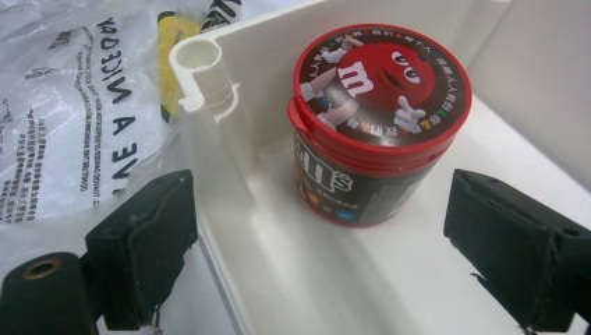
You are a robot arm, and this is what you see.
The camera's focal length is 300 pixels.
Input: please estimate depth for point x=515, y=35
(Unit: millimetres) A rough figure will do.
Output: 172
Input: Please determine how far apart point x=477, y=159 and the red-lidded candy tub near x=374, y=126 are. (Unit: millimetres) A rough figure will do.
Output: 115
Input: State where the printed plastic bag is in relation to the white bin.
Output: The printed plastic bag is next to the white bin, on its left.
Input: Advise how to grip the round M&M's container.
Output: Close the jaws evenly around its sides, firmly enough to hold it without crushing it or popping the lid.
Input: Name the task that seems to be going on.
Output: picking up or placing a candy tub
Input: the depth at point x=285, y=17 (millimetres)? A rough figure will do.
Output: 121
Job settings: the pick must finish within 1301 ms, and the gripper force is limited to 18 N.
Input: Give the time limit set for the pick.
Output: 1301 ms
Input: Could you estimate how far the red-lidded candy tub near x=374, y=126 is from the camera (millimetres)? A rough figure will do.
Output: 98
